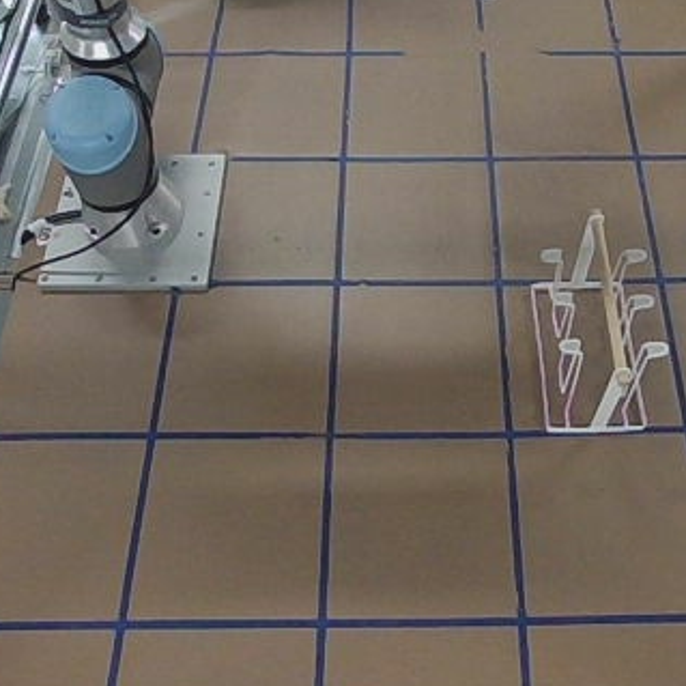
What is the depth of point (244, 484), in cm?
102.8
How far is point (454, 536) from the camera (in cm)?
99.5
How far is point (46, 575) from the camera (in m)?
0.976
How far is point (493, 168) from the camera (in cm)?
129.1
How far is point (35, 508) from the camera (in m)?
1.016
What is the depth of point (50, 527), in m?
1.003
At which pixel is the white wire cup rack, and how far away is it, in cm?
(592, 362), 111.0 cm
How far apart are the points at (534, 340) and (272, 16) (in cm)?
81.4
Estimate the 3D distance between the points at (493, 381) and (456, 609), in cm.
30.8
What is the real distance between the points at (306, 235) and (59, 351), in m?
0.395
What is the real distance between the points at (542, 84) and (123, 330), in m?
0.813
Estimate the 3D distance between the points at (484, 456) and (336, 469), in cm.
19.7
